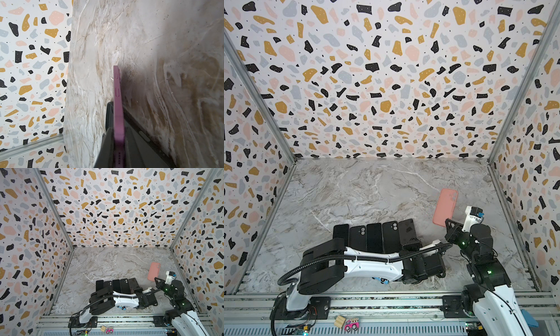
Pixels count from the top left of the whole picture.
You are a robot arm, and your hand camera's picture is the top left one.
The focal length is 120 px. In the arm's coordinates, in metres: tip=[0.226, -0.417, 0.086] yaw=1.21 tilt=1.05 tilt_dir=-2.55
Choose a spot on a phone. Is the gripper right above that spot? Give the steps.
Phone: at (118, 95)
Going straight down, the gripper lands at: (171, 116)
Offset right in the picture ≈ -0.017 m
Offset up in the picture ≈ 0.026 m
Picture right, in the arm's axes = (cos(yaw), sin(yaw)) = (cos(1.21), sin(1.21)) = (0.353, 0.936)
Picture up, in the arm's axes = (-sin(yaw), cos(yaw)) = (-0.936, 0.353)
Move = offset right × picture right + offset up × picture up = -0.017 × (0.353, 0.936) + 0.026 × (-0.936, 0.353) = (-0.030, -0.007) m
Target = tip + move = (0.226, -0.417) + (-0.030, -0.007) = (0.196, -0.424) m
Distance to move = √((-0.030)² + (-0.007)²) = 0.031 m
Lined up (within 0.02 m)? 0.031 ≥ 0.02, so no
